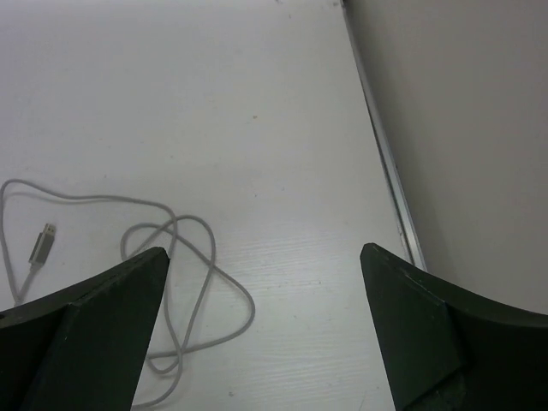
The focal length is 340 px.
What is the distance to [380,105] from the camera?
1.748 feet

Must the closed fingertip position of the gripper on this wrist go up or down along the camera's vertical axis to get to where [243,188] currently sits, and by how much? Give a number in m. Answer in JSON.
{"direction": "up", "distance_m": 0.044}

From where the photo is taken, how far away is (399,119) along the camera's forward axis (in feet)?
1.608

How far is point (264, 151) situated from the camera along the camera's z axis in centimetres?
46.4

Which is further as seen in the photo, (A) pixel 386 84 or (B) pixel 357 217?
(A) pixel 386 84

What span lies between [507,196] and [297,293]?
0.774ft

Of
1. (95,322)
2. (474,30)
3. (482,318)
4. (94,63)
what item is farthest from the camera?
(94,63)

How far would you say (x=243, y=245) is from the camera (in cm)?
41.2

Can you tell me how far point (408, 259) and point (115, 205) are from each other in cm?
37.2

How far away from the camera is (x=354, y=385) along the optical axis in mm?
362

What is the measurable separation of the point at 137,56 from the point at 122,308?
0.509 meters

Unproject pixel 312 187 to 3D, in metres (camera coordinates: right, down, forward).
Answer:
(0.049, -0.028, 0.449)

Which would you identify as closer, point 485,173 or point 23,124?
point 485,173

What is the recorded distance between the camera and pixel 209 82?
0.501m

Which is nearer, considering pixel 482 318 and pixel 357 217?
pixel 482 318

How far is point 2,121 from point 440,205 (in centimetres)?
58.4

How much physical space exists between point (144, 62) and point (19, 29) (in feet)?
0.658

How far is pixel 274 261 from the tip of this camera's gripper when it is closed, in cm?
26.2

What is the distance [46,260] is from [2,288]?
5.0cm

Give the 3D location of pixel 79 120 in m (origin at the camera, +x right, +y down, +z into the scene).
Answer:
(-0.270, -0.120, 0.460)

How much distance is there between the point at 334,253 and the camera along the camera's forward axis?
16.40 inches

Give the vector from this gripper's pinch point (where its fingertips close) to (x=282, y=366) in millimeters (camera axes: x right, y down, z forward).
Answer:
(13, 152, 215)

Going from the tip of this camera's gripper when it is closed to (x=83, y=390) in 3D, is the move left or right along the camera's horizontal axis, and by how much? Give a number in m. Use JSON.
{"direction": "left", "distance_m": 0.043}

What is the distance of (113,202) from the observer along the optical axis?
42.0 centimetres

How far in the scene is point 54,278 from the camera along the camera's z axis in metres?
0.380

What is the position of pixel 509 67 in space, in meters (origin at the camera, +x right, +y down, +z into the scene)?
(0.209, -0.125, 0.298)

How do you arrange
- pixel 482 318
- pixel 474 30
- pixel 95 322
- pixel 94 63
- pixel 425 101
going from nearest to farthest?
pixel 482 318 → pixel 95 322 → pixel 474 30 → pixel 425 101 → pixel 94 63
